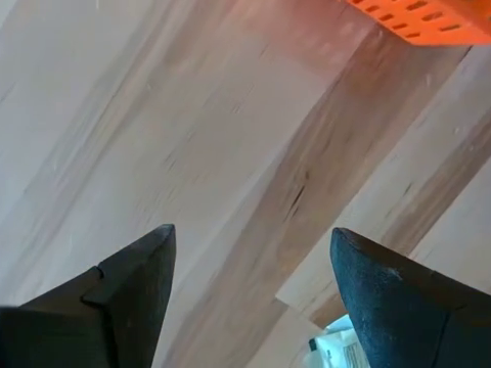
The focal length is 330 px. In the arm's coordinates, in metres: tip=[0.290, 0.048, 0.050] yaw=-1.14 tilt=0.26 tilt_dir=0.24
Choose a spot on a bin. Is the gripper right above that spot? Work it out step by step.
Bin: at (451, 21)
Going straight down, the gripper lands at: (243, 215)
Offset right in the picture ≈ 0.063 m
Offset up in the picture ≈ 0.073 m
Picture right, in the arm's axes = (cos(yaw), sin(yaw)) = (cos(-1.14), sin(-1.14)) = (0.418, -0.909)
Picture up, in the arm's axes = (-sin(yaw), cos(yaw)) = (0.909, 0.418)
Move = offset right × picture right + offset up × picture up = 0.063 × (0.418, -0.909) + 0.073 × (0.909, 0.418) = (0.093, -0.027) m
Goal = tip + move = (0.290, 0.048) + (0.093, -0.027) = (0.383, 0.021) m
Length of the move = √(0.093² + (-0.027)²) = 0.097 m
Lined up (within 0.02 m)? 0.097 ≥ 0.02, so no
